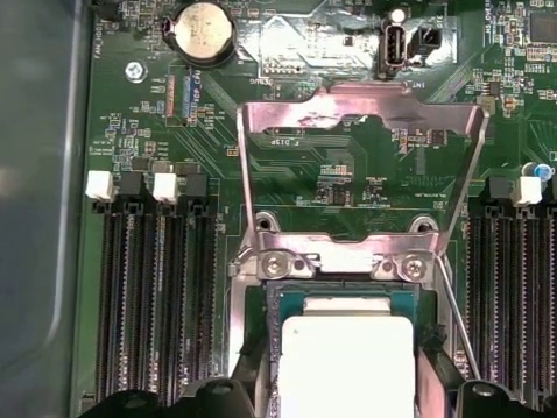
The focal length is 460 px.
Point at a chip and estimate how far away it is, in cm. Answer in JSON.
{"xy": [545, 30], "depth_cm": 16.8}
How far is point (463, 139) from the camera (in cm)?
16.4
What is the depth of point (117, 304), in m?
0.154
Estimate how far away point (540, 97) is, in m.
0.167
